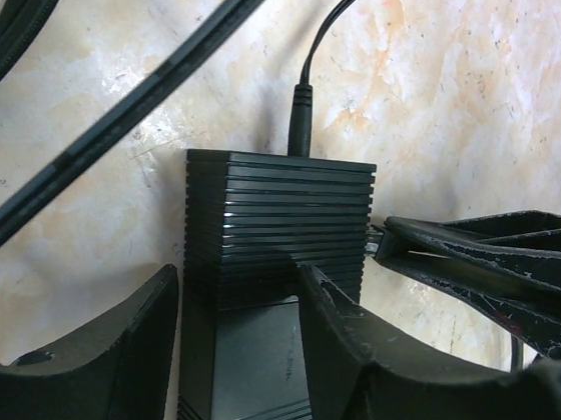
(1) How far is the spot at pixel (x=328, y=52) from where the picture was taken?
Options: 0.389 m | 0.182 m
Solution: 0.182 m
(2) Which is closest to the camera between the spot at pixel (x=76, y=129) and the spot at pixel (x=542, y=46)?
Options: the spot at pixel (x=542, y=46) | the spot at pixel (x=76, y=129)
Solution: the spot at pixel (x=76, y=129)
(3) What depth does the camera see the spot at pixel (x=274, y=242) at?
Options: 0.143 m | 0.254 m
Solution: 0.143 m
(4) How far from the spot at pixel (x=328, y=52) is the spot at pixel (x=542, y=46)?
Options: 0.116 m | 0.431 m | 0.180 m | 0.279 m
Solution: 0.180 m
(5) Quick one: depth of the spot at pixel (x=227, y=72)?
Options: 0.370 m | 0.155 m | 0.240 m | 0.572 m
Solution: 0.155 m
